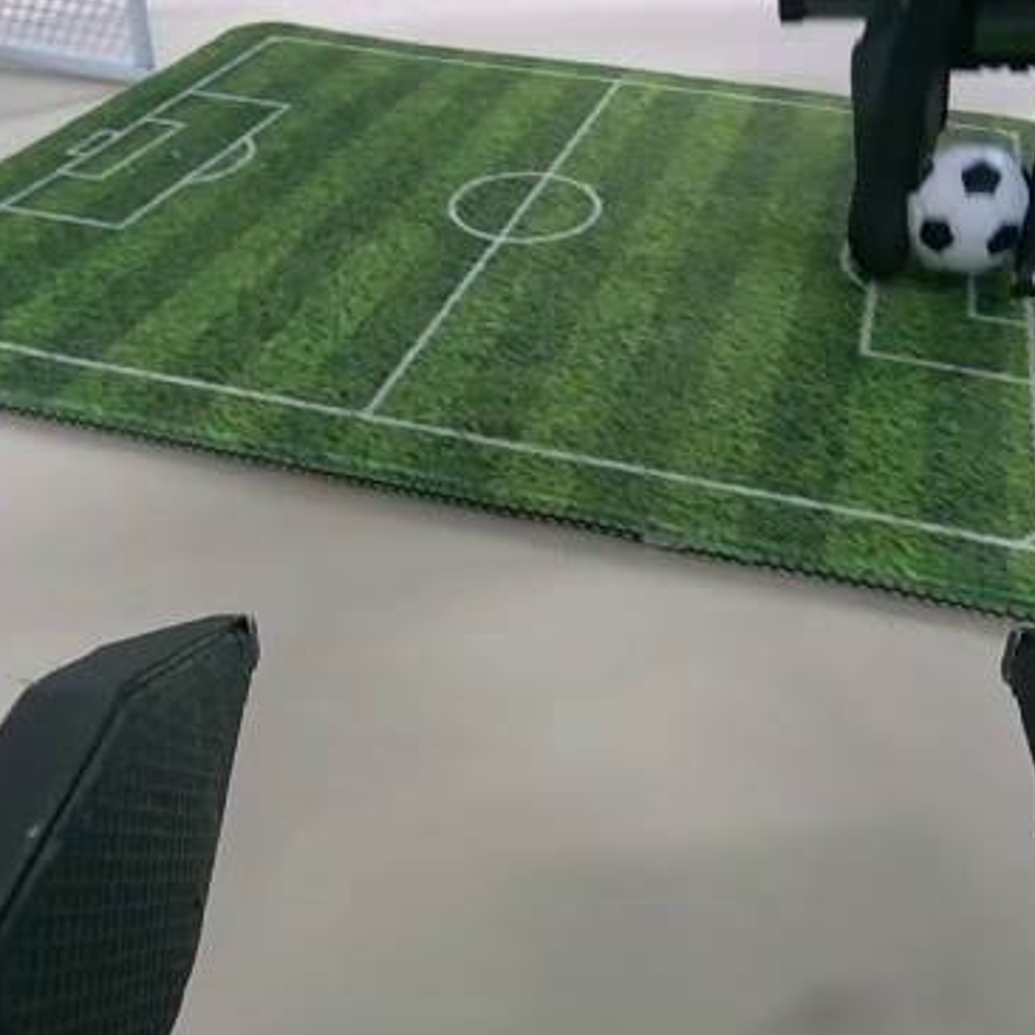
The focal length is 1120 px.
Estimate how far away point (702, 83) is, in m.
0.30
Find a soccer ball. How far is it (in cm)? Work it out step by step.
Location: (971, 199)
Opposite edges: (968, 145), (968, 272)
Size in pixels = 272 - 145 = 127 px
Actual size: about 2.4 cm
Depth = focal length * actual size / size in pixels = 1120 * 2.4 / 127 = 21.2 cm
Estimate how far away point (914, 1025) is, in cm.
10.5
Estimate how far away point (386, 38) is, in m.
0.33
